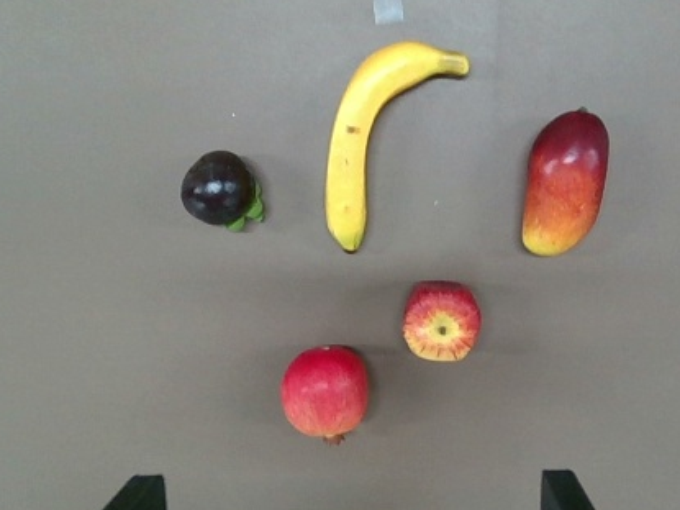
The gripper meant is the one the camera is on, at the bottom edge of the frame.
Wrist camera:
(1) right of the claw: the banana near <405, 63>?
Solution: yes
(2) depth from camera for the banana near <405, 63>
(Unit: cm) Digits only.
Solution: 51.2
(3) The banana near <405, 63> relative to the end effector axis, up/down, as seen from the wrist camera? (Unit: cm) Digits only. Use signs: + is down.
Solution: -17.9
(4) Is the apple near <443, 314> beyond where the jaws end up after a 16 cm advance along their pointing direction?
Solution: yes
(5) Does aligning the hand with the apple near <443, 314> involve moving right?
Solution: yes
